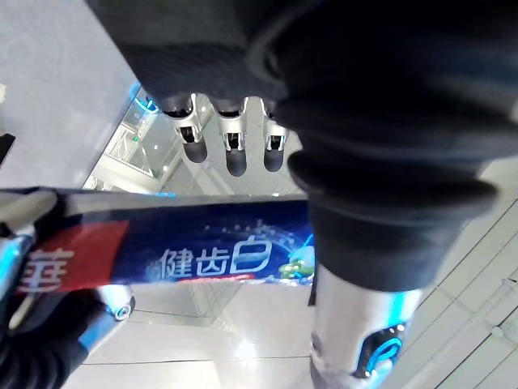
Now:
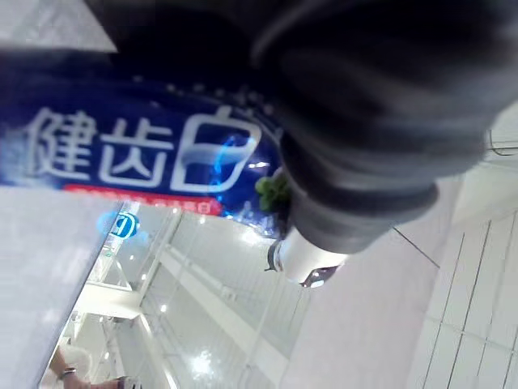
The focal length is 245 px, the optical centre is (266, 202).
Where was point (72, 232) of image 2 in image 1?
[114, 68]
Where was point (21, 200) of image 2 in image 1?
[75, 24]
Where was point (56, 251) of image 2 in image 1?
[100, 81]
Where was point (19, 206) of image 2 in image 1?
[74, 29]
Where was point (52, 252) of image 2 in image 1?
[97, 81]
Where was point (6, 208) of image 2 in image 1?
[63, 28]
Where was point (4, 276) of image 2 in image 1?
[59, 90]
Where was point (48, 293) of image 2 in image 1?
[93, 116]
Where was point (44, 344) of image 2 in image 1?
[87, 157]
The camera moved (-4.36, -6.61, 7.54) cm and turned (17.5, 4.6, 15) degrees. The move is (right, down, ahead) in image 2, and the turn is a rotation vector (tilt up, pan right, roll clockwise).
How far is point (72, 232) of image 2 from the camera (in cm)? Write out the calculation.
Same point in image 1: (114, 68)
Lens distortion: small
With the camera's turn undone = (114, 68) rotated by (-17.5, -4.6, -15) degrees = (81, 191)
Shift in y = 191 - 232 = -41 px
Pixels from centre = 191 - 202 = -11 px
Depth = (focal length * move down - pixels from centre * move ahead) / shift = (245 * (-6.61) - (-11) * 7.54) / (-41) = (-1619.45 - (-82.94)) / (-41) = -1536.51 / (-41) = 37.5 cm
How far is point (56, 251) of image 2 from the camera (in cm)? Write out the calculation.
Same point in image 1: (100, 81)
Lens distortion: small
With the camera's turn undone = (100, 81) rotated by (-17.5, -4.6, -15) degrees = (67, 206)
Shift in y = 206 - 251 = -45 px
Pixels from centre = 206 - 202 = 4 px
Depth = (focal length * move down - pixels from centre * move ahead) / shift = (245 * (-6.61) - 4 * 7.54) / (-45) = (-1619.45 - 30.16) / (-45) = -1649.61 / (-45) = 36.7 cm
